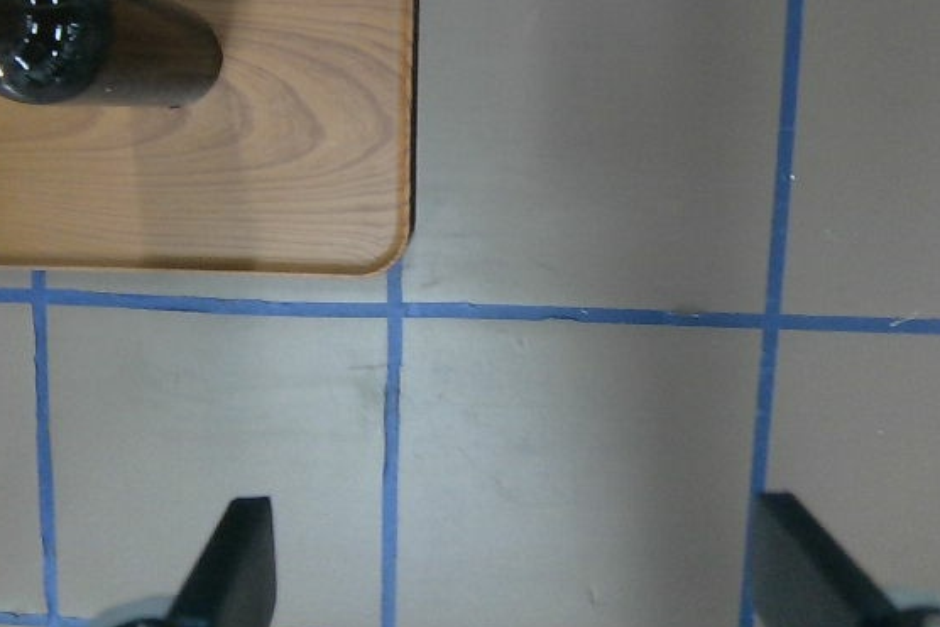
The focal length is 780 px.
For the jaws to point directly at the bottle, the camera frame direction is up.
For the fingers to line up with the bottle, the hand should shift 186 millimetres to the left.
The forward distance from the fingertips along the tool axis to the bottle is 191 millimetres.
